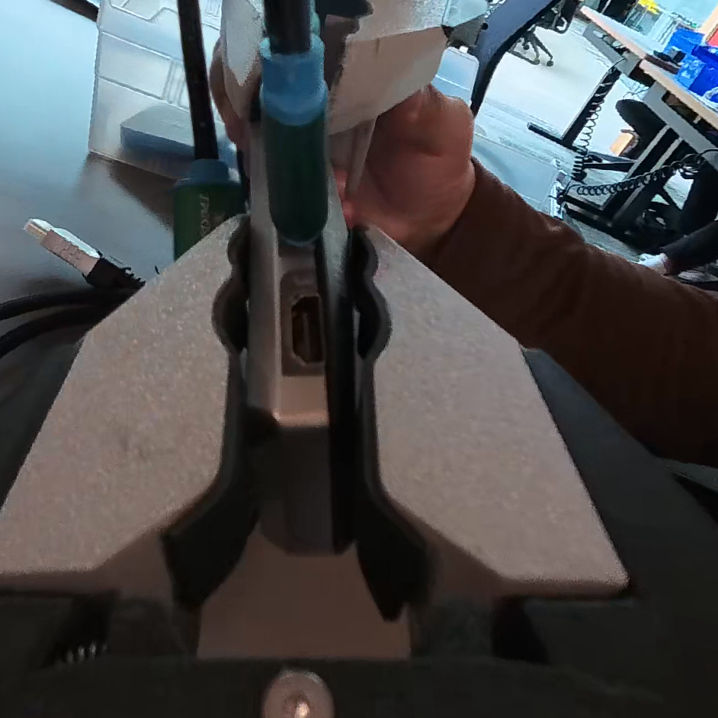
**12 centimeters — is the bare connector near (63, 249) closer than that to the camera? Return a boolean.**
False

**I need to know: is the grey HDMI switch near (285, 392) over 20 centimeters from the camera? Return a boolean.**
False

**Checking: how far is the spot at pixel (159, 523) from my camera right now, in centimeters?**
7.0 centimeters.

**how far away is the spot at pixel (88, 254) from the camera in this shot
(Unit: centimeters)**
25.4 centimeters.

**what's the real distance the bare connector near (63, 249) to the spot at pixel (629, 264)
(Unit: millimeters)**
316 millimeters.

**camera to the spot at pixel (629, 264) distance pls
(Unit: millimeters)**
380 millimeters.

